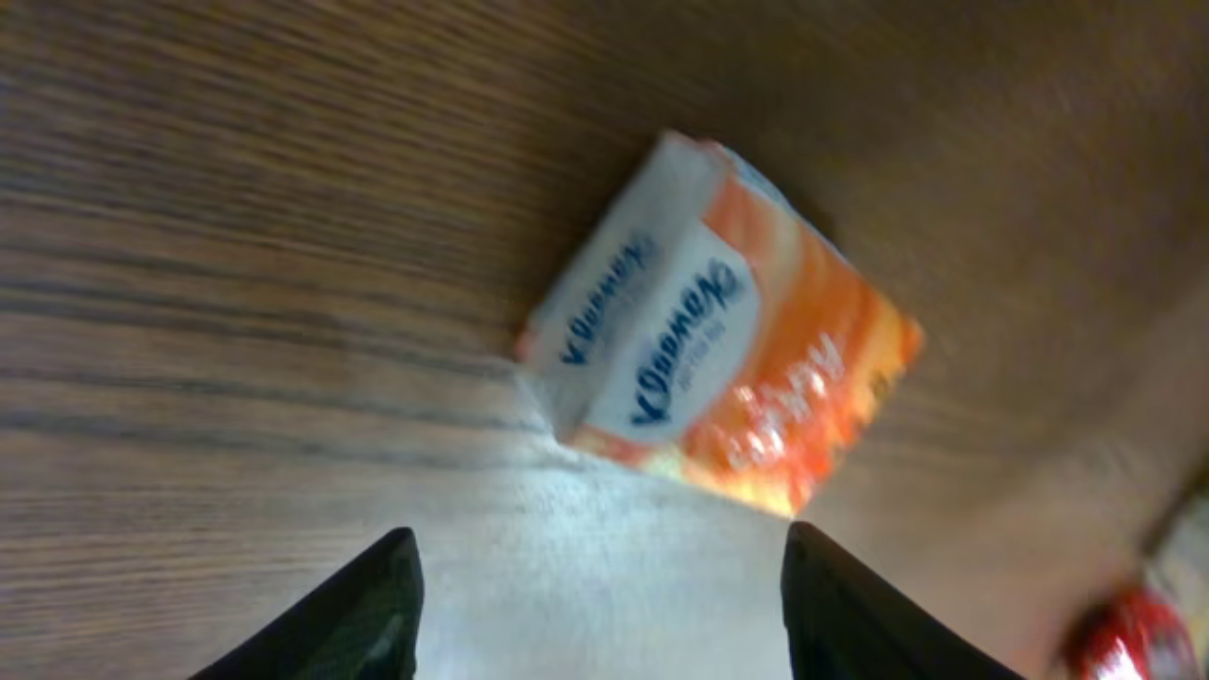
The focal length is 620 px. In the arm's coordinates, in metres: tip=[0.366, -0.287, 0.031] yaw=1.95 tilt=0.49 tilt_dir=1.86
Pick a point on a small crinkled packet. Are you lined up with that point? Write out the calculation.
Small crinkled packet: pixel (715, 350)
Going straight down, the gripper lands at: (511, 422)
Offset right in the image ~ 0.029 m
Offset up in the image ~ 0.023 m
Image right, in the arm's axes = (cos(yaw), sin(yaw)) = (cos(1.95), sin(1.95)) = (-0.370, 0.929)
Image up, in the arm's axes = (-sin(yaw), cos(yaw)) = (-0.929, -0.370)
Move = offset right * image right + offset up * image up = 0.029 * (-0.370, 0.929) + 0.023 * (-0.929, -0.370) = (-0.032, 0.018) m
Target = tip + move = (0.366, -0.287) + (-0.032, 0.018) = (0.334, -0.269) m
Length of the move = sqrt((-0.032)**2 + 0.018**2) = 0.037 m
Lined up (within 0.02 m)? 0.037 >= 0.02, so no
